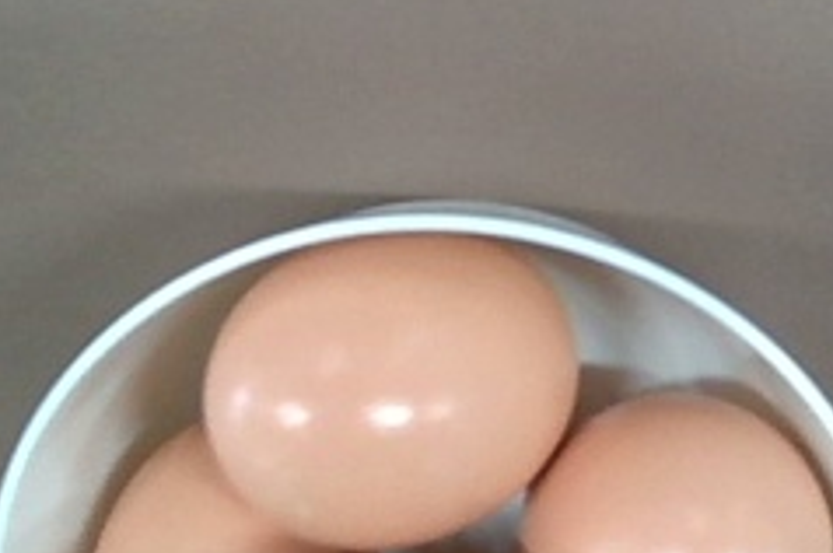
Q1. What would you say the width of the egg at (393, 376) is?
A1. About 49 millimeters

Q2. Along the viewing direction, how far away is the egg at (393, 376)?
A2. About 169 millimeters

